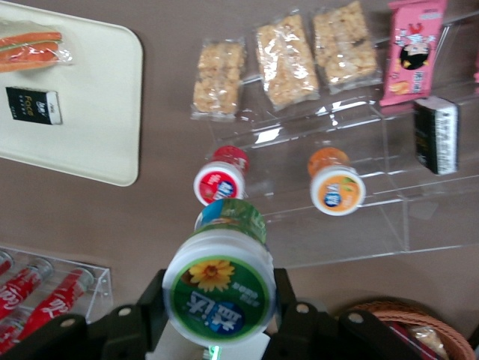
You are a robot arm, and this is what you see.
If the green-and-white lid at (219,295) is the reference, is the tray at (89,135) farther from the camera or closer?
farther
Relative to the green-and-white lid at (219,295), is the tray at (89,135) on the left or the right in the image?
left
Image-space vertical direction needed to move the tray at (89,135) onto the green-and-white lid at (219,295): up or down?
down
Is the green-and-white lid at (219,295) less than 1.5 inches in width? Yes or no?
No
